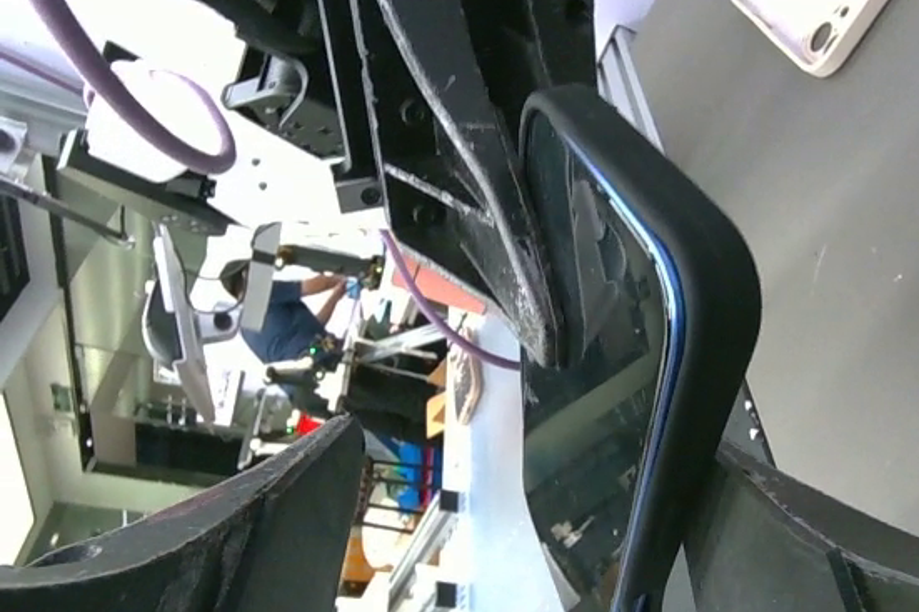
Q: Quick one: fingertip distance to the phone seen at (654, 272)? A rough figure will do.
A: 7cm
